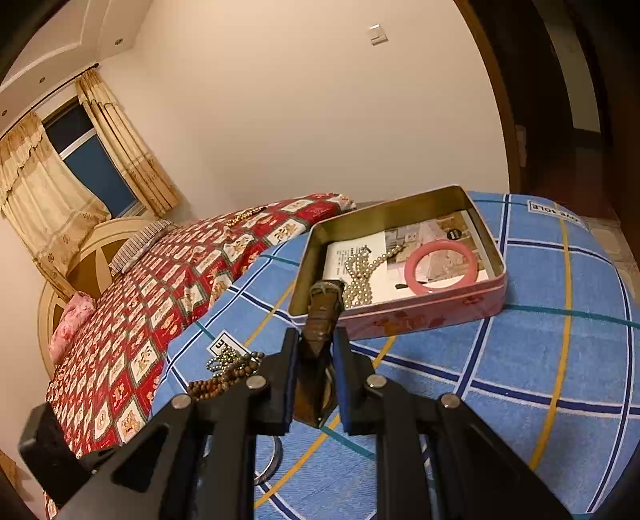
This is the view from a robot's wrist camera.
Question: From where this photo was taken, how far away is the open pink tin located at (420, 316)? Roughly is fine.
Answer: 7 inches.

Question: closest to cam between the brown leather watch located at (320, 316) and pixel (282, 64)?
Answer: The brown leather watch located at (320, 316).

Question: How far is pixel (479, 173) from where the picture was taken? Roughly is fine.
Answer: 38 inches.

